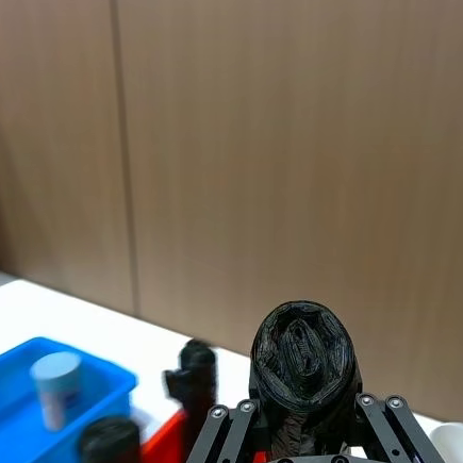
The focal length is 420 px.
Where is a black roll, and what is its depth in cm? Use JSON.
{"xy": [307, 374], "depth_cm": 13.2}
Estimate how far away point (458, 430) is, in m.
0.383
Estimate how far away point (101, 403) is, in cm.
44.9
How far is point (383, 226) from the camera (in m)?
0.505
